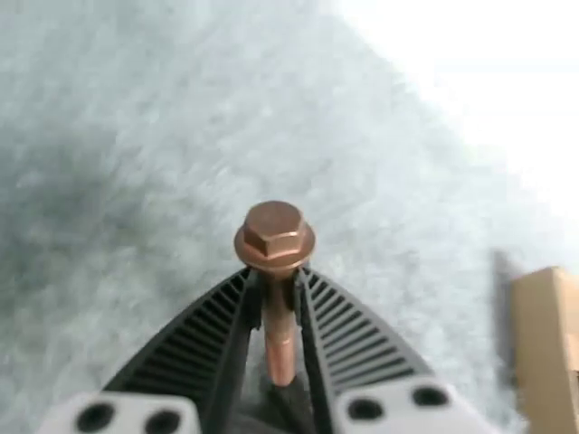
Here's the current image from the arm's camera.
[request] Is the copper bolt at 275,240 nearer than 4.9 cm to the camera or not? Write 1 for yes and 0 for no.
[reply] 0
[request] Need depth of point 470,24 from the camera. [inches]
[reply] 14.2 in
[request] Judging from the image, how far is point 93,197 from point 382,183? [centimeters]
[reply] 20.8 cm
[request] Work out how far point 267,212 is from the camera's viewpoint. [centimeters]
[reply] 11.9 cm
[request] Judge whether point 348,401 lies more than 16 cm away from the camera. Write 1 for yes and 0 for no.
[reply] 0
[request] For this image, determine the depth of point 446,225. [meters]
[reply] 0.345 m
